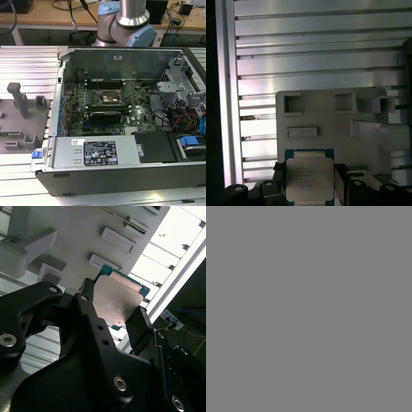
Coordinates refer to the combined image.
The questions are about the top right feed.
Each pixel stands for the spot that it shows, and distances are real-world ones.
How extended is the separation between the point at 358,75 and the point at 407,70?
0.09 metres

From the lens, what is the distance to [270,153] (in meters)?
0.32

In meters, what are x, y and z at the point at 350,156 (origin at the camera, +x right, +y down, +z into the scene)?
(0.080, 0.103, 0.329)

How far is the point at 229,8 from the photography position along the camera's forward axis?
32.9 cm

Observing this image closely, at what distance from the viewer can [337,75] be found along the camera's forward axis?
1.114 ft

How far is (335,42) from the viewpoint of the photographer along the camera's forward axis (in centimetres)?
34.4

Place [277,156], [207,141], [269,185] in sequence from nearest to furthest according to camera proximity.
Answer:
[269,185]
[277,156]
[207,141]

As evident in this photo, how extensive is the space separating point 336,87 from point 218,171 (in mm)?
1102

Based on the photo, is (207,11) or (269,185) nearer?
(269,185)

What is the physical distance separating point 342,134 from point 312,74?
0.425 feet

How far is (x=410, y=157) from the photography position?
0.34m

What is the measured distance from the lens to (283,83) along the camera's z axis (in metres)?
0.33

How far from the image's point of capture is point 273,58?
0.33 metres

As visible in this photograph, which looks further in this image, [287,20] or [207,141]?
[207,141]

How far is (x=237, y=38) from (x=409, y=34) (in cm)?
34.9

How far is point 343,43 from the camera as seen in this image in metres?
0.34

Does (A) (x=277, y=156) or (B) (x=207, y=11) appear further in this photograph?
(B) (x=207, y=11)

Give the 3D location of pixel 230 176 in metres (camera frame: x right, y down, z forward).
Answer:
(-0.149, 0.140, 0.311)

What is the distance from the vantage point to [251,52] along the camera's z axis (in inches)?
12.95

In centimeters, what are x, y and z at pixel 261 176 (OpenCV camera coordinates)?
(-9.2, 14.1, 31.9)

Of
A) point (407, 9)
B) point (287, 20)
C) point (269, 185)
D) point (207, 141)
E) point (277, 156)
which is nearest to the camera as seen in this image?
point (269, 185)

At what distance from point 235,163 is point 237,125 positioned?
0.242ft

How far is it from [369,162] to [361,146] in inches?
1.35
